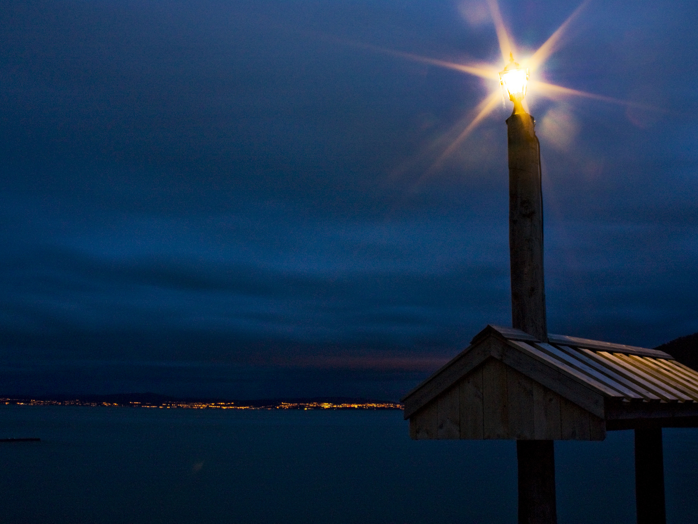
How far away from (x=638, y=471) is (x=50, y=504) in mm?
47842

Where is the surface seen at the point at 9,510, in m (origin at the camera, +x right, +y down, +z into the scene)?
(-21.59, 15.80, 46.50)

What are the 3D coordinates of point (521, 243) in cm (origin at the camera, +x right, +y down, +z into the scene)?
(183, -20, 766)

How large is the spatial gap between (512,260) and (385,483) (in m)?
60.2

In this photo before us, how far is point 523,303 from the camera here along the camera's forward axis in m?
7.58

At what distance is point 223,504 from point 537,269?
153 ft

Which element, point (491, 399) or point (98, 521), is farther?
point (98, 521)

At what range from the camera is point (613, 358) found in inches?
323

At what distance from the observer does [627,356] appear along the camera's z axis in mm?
8843

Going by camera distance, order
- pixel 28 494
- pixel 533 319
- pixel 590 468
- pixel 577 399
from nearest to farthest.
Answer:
pixel 577 399 < pixel 533 319 < pixel 28 494 < pixel 590 468

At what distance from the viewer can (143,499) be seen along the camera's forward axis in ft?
170

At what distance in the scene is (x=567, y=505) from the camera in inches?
1985

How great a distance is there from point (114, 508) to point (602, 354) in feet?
150

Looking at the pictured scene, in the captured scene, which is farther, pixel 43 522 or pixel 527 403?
pixel 43 522

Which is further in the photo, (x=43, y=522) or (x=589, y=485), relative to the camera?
(x=589, y=485)

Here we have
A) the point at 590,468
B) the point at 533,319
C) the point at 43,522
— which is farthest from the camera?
the point at 590,468

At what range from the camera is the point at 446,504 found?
51.0 m

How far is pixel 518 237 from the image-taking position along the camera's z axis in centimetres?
768

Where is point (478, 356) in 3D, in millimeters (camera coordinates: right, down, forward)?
(1223, 897, 6854)

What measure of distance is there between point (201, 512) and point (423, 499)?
54.4ft

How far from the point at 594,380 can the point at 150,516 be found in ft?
142

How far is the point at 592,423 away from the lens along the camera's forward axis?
20.6ft

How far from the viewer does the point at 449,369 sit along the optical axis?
7.02m
